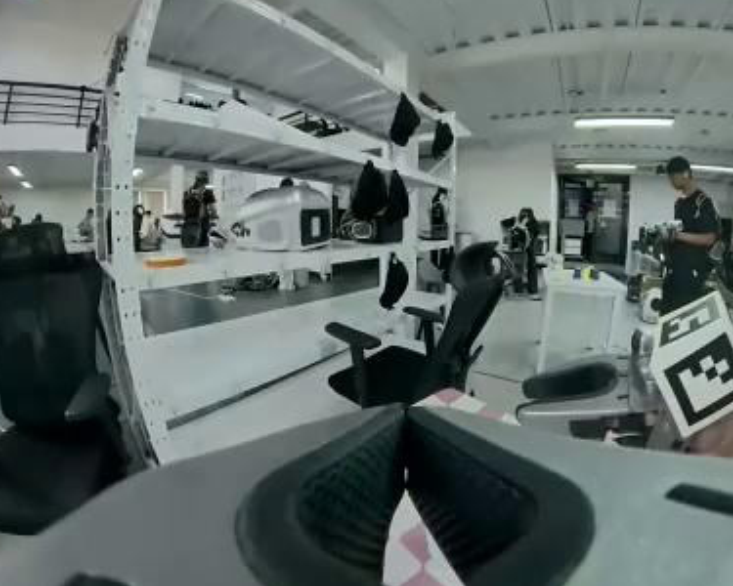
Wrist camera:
Estimate depth: the spot at pixel <397, 376>. Answer: 134.0 cm.
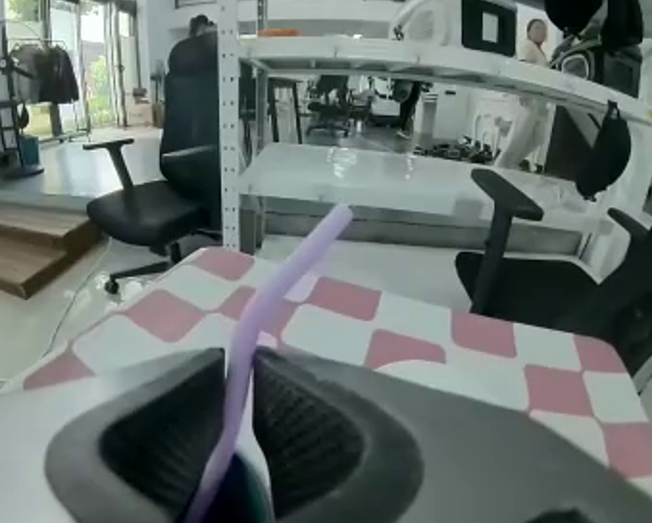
Estimate depth: the spot at pixel <120, 2>. Answer: 304.9 cm.
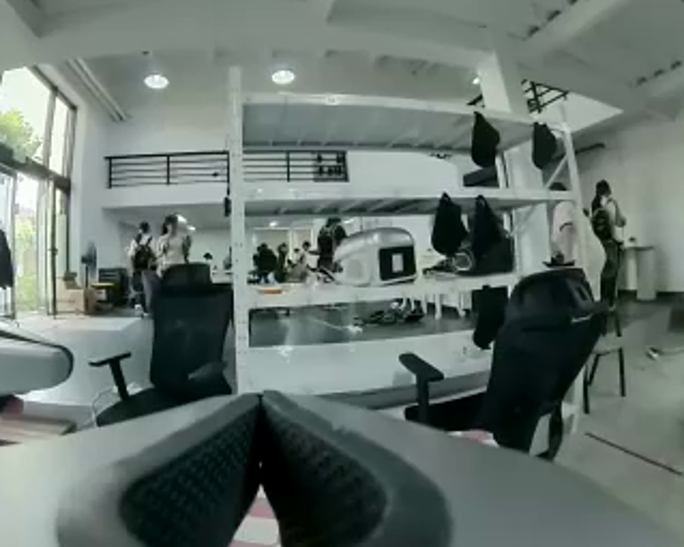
Estimate depth: the spot at pixel <189, 387>. Answer: 150.4 cm.
